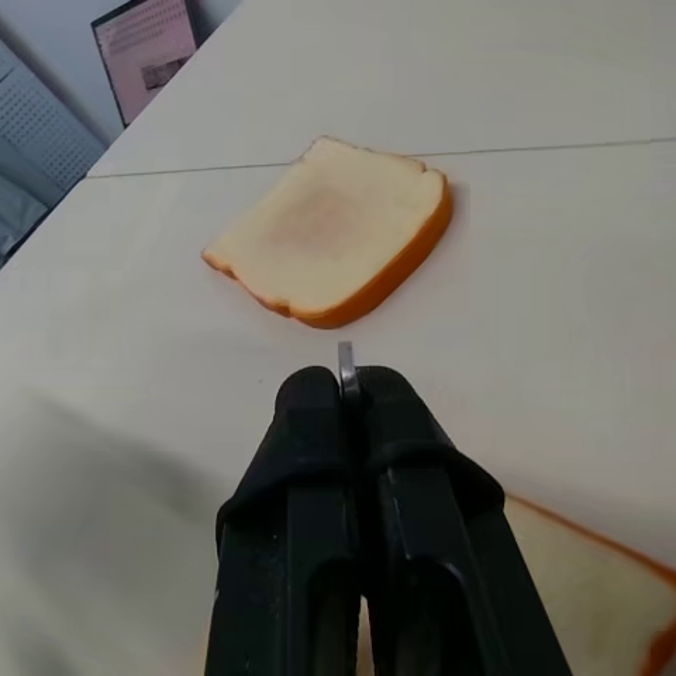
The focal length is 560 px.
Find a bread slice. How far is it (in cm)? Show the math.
Position in the image: (354, 217)
Edge pixels: (264, 305), (409, 159)
Span in the image = sqrt((409 - 264)**2 + (305 - 159)**2) = 206 px
Actual span ~ 10.6 cm
Depth = focal length * actual span / span in the image = 560 * 10.6 / 206 = 28.8 cm
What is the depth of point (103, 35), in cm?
106.1
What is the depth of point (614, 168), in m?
0.23
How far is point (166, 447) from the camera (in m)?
0.27
